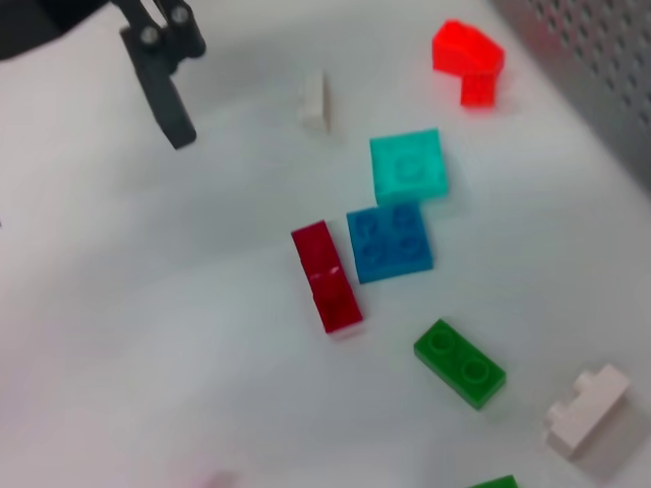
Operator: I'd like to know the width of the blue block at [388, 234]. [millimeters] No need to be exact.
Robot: 31 mm
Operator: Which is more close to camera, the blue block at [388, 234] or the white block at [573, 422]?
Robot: the white block
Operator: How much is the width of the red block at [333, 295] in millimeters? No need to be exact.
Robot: 15 mm
